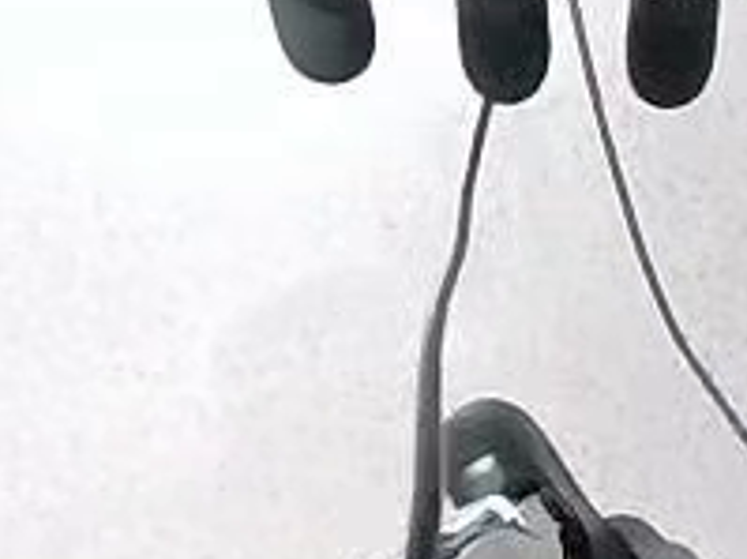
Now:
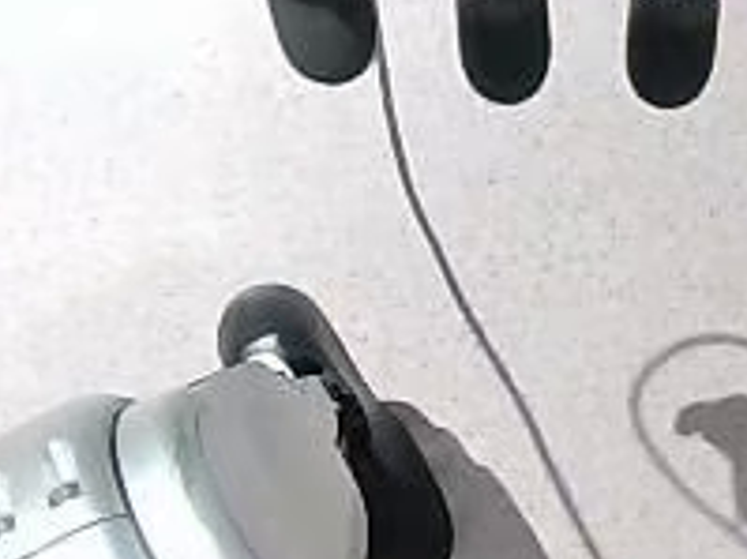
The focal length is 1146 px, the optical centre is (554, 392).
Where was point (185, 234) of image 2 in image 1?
[403, 357]
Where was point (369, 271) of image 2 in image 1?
[585, 379]
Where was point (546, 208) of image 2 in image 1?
out of view
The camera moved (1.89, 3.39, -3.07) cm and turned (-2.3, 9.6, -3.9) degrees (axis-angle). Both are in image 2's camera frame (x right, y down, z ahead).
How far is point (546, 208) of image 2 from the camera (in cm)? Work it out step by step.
Same point in image 1: out of view, so can't triangulate
Depth by eye: about 66.8 cm
